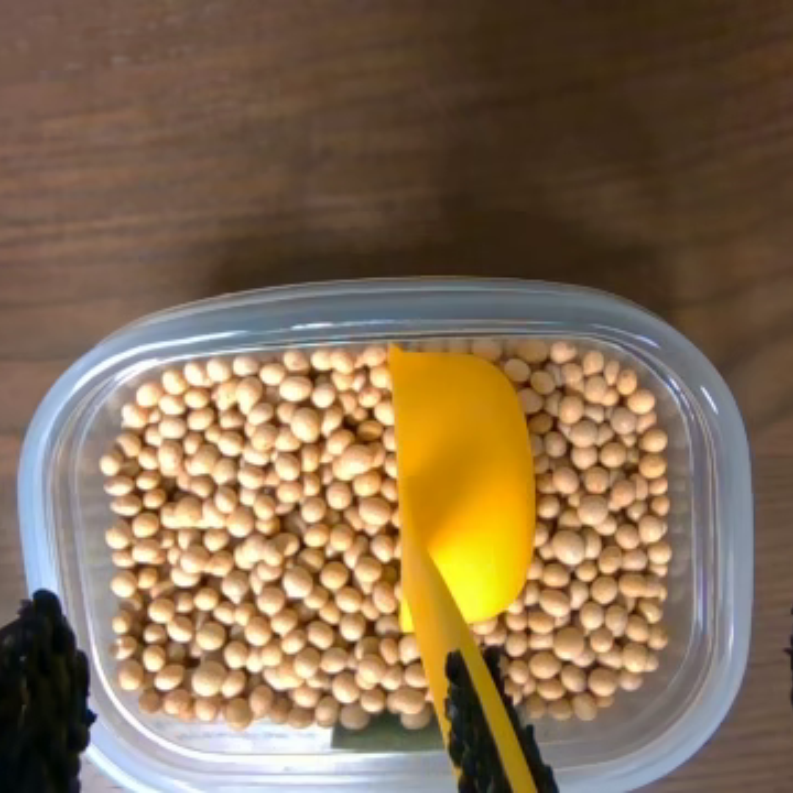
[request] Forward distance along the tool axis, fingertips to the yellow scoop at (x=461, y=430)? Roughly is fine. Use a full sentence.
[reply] Depth-wise, along the approach, the yellow scoop at (x=461, y=430) lies in front of the fingers by 6 cm.
